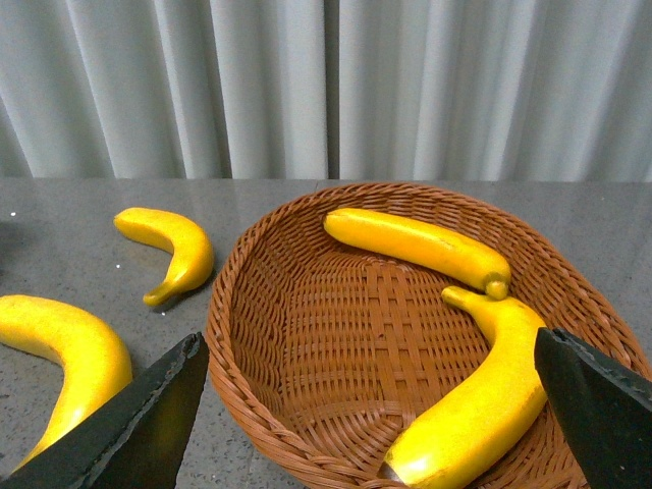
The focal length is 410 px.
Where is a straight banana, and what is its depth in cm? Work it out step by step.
Location: (418, 246)
Edge pixels: (330, 212), (509, 277)
Size in pixels = √((509 - 330)² + (277 - 212)²) = 190 px
True size ≈ 17.5 cm
Distance = focal length · true size / size in pixels = 410 · 17.5 / 190 = 37.8 cm
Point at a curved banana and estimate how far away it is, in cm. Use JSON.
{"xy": [479, 409], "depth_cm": 20.6}
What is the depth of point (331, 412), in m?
0.254
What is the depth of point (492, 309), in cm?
29.2
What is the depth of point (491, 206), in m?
0.380
